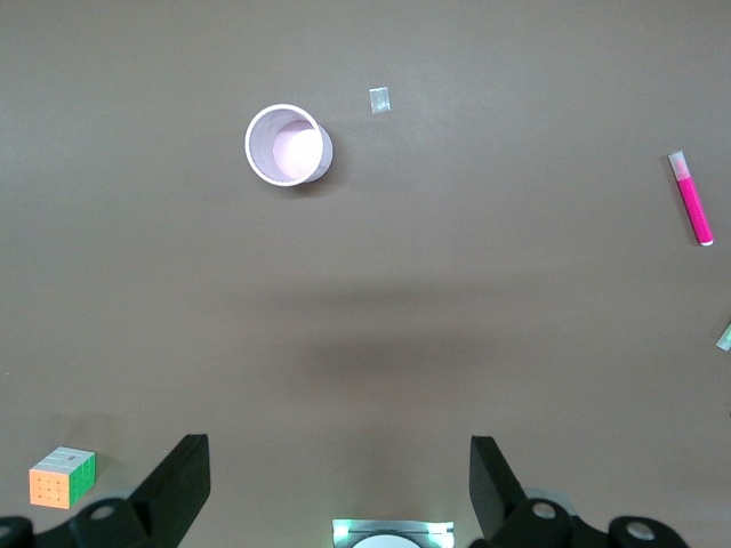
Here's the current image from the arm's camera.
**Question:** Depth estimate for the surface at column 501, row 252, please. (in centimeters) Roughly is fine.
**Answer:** 61 centimeters

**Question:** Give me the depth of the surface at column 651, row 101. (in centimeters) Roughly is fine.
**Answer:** 56 centimeters

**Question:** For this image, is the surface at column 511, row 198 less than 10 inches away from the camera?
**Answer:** no

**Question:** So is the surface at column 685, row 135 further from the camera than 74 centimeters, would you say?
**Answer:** no

